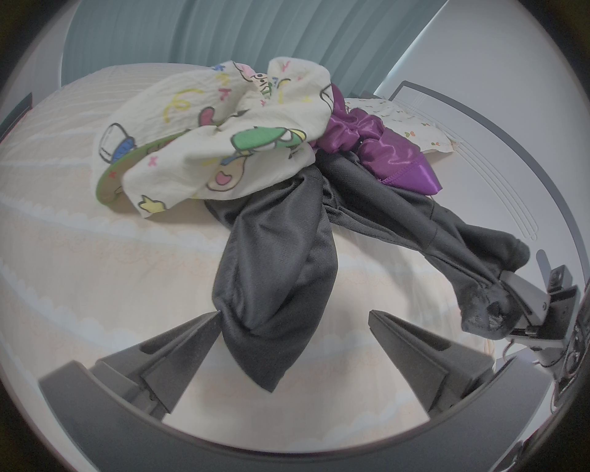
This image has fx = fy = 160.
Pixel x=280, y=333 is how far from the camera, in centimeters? 9.2
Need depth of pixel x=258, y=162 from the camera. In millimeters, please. 98
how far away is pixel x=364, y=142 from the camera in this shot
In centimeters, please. 14.2
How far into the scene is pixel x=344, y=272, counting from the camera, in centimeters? 15.6
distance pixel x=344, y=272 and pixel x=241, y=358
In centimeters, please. 11.9
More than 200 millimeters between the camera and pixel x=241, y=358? No.
